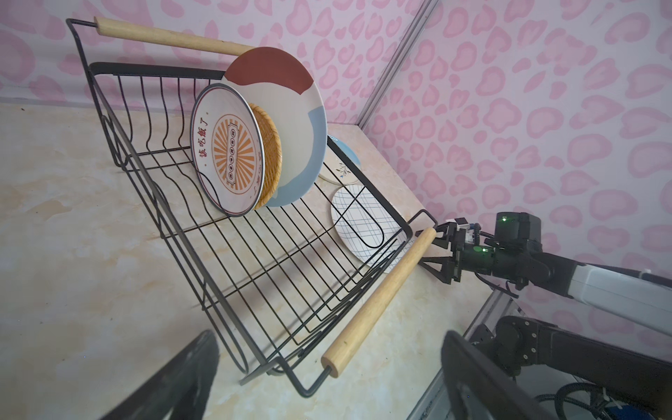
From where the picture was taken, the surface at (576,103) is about 21.9 inches away.
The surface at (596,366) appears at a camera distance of 12.8 inches.
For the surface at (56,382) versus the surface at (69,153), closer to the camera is the surface at (56,382).
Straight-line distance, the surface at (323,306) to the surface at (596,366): 15.5 inches.
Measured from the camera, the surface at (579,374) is 13.3 inches away.
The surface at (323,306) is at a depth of 16.1 inches.
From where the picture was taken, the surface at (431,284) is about 22.9 inches away.
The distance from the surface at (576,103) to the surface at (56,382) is 39.8 inches.
